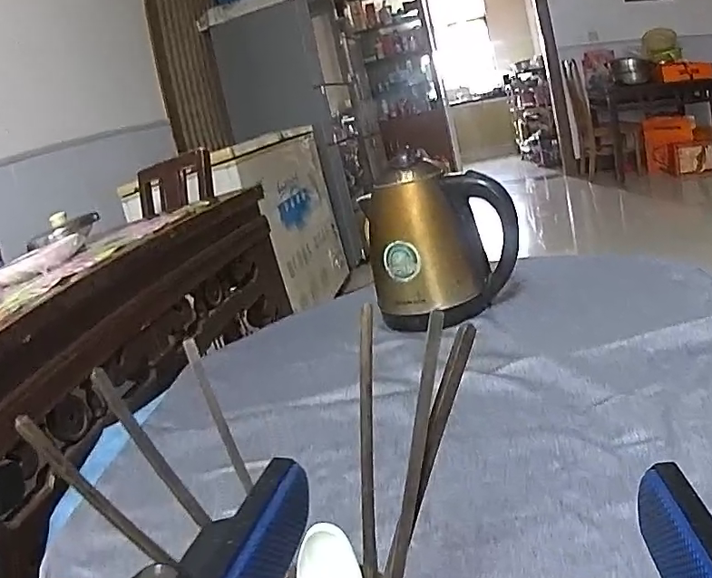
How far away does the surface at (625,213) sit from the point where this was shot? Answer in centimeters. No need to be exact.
305 cm.

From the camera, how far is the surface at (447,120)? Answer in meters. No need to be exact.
4.73 m.

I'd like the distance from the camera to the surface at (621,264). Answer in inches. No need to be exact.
30 in.

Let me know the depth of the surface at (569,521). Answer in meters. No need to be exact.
0.35 m.

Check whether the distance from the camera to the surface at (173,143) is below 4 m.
Yes.

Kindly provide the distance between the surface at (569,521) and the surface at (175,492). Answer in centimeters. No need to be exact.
27 cm.

